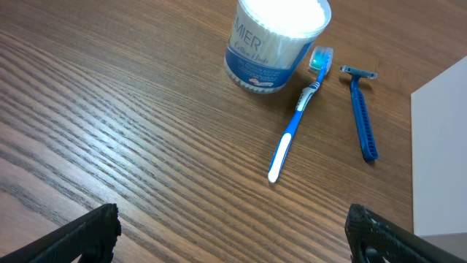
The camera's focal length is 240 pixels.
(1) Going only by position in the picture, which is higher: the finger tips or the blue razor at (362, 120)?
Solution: In the picture, the blue razor at (362, 120) appears higher than the finger tips.
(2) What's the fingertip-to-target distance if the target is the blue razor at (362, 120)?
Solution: About 0.213 m straight-line.
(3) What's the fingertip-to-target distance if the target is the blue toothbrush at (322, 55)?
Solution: About 0.249 m straight-line.
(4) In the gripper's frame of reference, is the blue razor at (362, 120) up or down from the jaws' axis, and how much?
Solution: It's 0.027 m down.
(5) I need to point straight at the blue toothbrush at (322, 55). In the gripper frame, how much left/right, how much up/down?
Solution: It's 0.105 m right and 0.030 m up.
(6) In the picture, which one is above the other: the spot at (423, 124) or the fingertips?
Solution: In the picture, the spot at (423, 124) is above the fingertips.
